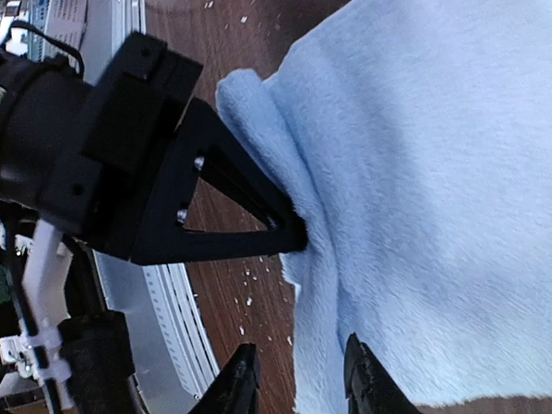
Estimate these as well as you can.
the towel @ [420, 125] lateral side vs the fingertips: Right
